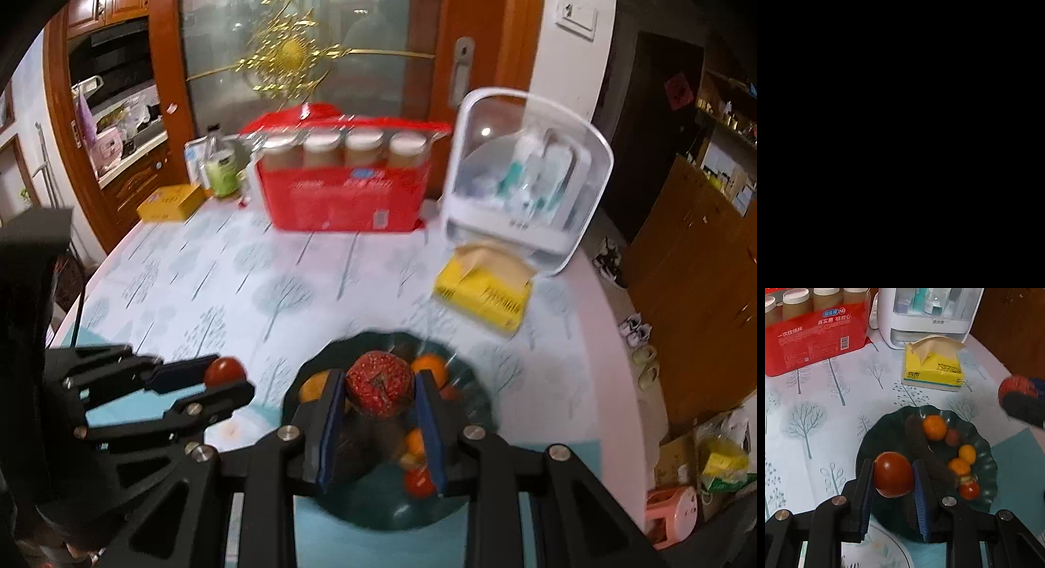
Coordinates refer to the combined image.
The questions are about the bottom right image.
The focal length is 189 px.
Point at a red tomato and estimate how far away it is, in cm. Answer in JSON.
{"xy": [893, 478], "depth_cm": 10.4}
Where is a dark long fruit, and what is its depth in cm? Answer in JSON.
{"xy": [935, 468], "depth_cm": 26.3}
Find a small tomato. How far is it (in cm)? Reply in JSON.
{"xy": [969, 490], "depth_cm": 26.0}
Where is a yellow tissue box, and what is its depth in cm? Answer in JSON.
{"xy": [933, 366], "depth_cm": 37.8}
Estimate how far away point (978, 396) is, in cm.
42.2
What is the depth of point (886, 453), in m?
0.12
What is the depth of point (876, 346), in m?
0.49
